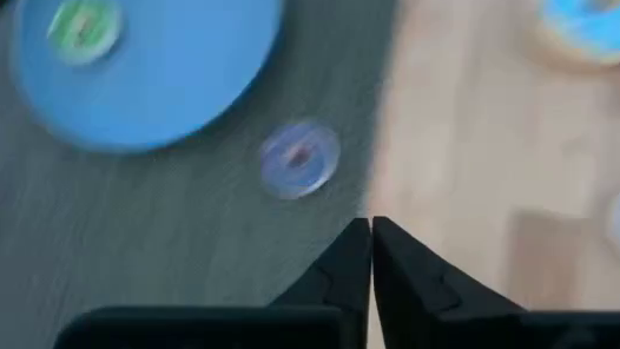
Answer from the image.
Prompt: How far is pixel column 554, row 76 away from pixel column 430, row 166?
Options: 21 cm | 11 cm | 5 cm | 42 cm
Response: 11 cm

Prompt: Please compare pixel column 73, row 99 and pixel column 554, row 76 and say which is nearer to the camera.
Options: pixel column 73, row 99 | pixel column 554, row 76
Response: pixel column 554, row 76

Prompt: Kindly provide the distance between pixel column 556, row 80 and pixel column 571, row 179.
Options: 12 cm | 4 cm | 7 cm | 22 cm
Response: 7 cm

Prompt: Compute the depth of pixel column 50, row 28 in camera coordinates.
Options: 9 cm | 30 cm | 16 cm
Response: 30 cm

